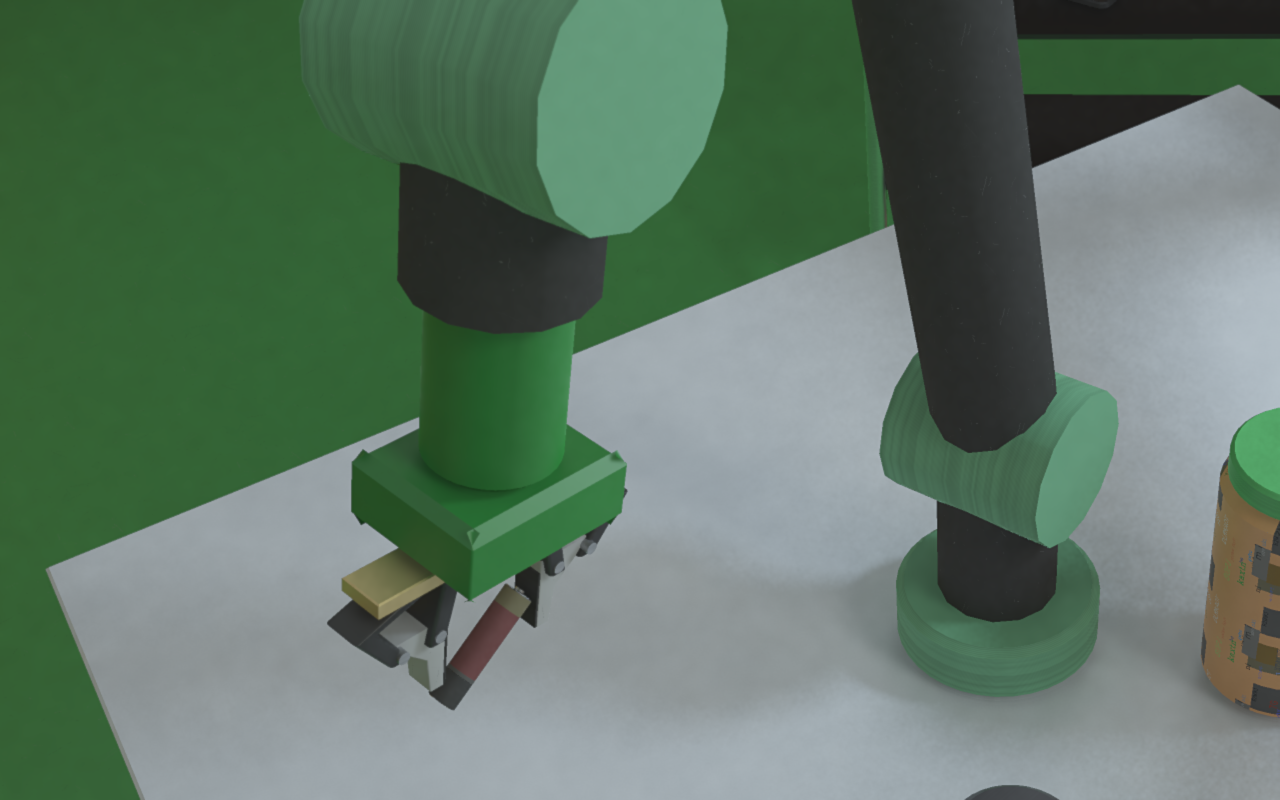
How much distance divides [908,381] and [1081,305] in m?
0.329

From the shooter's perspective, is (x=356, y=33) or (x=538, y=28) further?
(x=356, y=33)

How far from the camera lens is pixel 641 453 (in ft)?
3.754

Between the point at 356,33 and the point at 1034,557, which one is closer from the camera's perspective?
the point at 356,33

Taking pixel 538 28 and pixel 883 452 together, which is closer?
pixel 538 28

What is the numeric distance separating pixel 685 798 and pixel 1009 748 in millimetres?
159

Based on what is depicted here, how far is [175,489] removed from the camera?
2.607m

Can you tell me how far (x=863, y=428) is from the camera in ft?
3.740

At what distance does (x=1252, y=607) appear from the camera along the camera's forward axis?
903 millimetres

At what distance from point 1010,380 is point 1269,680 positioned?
208mm

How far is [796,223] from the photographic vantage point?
2.924m

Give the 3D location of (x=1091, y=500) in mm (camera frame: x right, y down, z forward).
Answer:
(215, 48, 934)

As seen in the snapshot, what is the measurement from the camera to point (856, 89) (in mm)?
3196

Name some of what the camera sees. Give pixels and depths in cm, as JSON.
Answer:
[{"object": "battery", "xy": [481, 645], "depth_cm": 63.9}]

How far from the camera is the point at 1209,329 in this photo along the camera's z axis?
117.5 cm

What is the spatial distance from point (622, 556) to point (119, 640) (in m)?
0.279

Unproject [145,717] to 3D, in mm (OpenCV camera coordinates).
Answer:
(-259, 166, 1025)

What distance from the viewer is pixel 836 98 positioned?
3.182 metres
